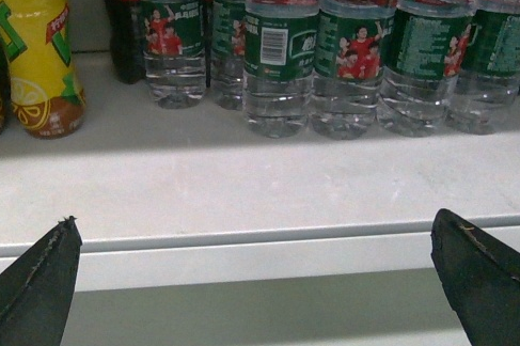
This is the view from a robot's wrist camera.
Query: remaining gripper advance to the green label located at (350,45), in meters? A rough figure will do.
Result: Approx. 0.27 meters.
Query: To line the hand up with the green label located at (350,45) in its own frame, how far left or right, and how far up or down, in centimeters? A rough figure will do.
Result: 10 centimeters to the right, 4 centimeters down.
